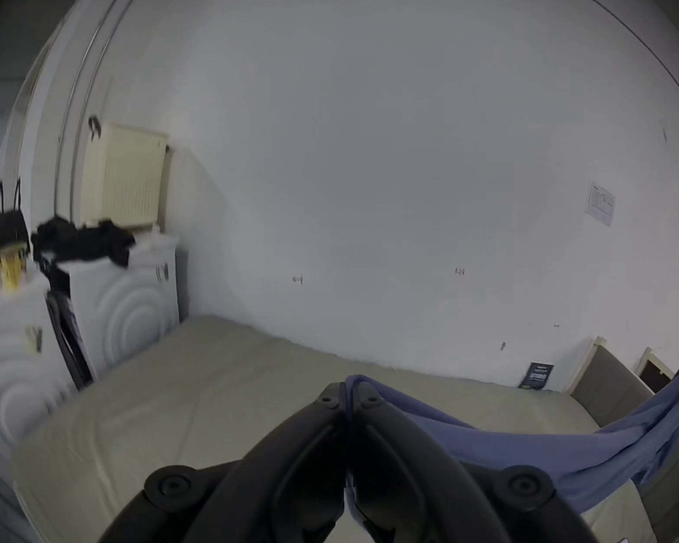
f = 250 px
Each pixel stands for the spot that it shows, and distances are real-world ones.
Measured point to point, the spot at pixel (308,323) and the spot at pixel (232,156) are eighty-three centimetres apart.
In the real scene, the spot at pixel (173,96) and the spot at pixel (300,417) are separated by one hundred sixty-three centimetres, point to point.
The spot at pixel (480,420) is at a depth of seventy-one centimetres.
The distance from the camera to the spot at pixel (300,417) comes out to eight centimetres.
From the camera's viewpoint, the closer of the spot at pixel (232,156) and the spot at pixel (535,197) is the spot at pixel (535,197).
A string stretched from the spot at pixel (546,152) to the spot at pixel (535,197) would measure twenty-two centimetres.
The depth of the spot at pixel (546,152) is seventy-two centimetres.
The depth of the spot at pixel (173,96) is ninety-five centimetres.
